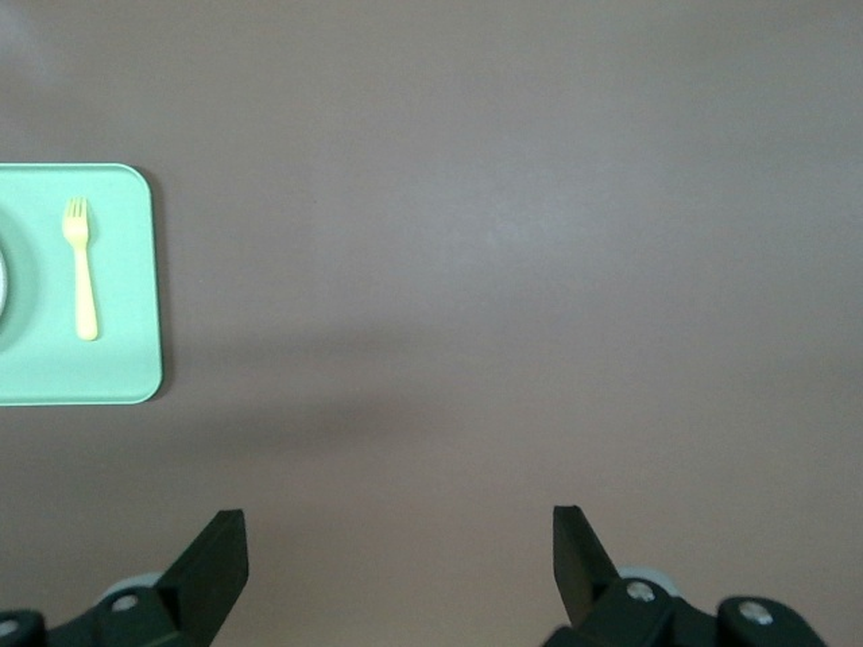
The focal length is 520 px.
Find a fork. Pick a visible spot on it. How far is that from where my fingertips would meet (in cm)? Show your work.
Where the fingertips would meet: pixel (400, 515), depth ~ 16.4 cm
Fork: pixel (81, 270), depth ~ 57.4 cm
Ahead = object depth - fingertip depth = 57.4 - 16.4 = 41.0 cm
Right of the fingertips ~ -38.1 cm
Down from the fingertips ~ -12.1 cm
Straight-line distance = sqrt(ahead**2 + right**2 + down**2) = sqrt(41.0**2 + (-38.1)**2 + (-12.1)**2) = 57.3 cm
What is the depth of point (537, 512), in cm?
61.8
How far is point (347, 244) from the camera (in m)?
0.582
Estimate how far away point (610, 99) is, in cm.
57.2
